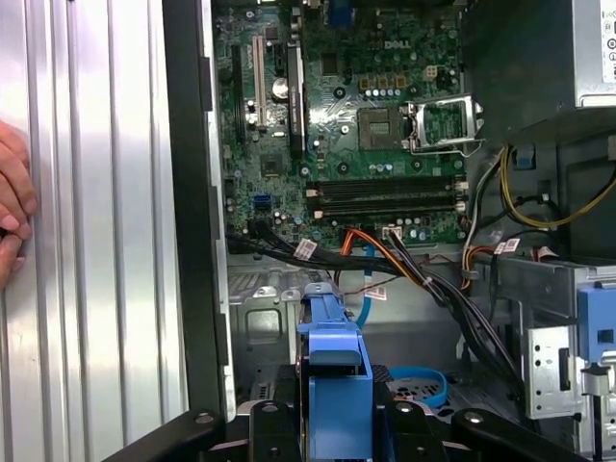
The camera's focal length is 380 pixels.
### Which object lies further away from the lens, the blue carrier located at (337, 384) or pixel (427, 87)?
Pixel (427, 87) is deeper.

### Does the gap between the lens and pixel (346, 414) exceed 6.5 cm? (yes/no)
yes

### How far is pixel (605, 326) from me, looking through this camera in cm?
Roughly 24.4 cm from the viewpoint.

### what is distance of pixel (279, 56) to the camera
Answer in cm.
Estimated at 37.6 cm.

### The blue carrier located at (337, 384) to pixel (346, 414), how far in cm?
Close to 0.9 cm.

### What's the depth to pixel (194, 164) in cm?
It's roughly 22.2 cm from the lens.

